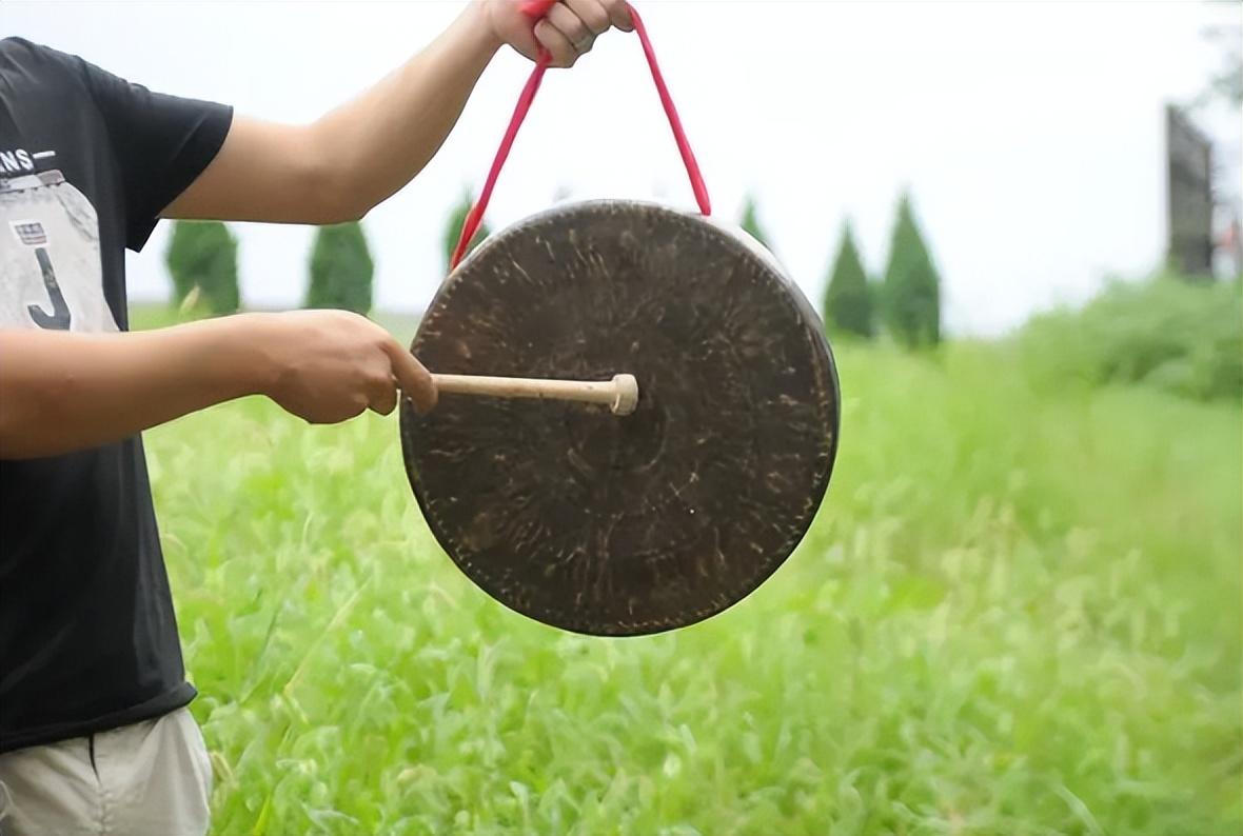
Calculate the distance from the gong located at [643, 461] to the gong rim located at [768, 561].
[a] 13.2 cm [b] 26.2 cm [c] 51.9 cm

a

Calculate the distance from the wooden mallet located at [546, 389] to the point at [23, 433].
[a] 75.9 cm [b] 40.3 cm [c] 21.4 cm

b

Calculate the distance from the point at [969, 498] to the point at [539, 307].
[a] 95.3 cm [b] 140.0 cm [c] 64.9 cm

a

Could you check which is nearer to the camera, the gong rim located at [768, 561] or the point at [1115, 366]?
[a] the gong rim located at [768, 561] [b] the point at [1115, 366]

a

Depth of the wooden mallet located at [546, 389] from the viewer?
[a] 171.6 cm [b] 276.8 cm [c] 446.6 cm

a

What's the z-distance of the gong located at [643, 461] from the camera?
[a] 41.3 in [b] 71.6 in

b

